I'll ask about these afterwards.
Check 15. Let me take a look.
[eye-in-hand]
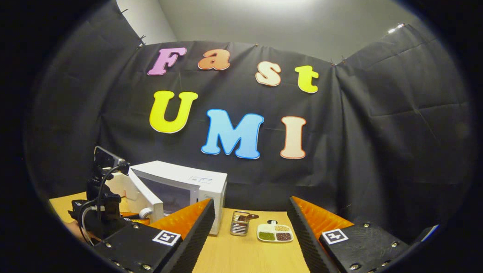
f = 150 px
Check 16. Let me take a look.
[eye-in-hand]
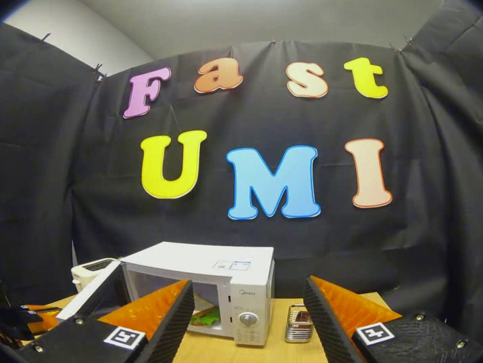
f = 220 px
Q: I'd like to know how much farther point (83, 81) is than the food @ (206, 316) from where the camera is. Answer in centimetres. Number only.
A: 50.8
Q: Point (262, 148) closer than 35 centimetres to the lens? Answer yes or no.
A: No.
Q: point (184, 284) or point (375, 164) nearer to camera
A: point (184, 284)
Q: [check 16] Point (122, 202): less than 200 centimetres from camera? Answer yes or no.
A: Yes.
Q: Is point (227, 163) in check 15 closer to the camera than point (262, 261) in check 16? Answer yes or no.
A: No.
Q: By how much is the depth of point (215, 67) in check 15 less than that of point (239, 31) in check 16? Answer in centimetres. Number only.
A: 86.9
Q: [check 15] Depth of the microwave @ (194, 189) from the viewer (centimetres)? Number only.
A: 47.4
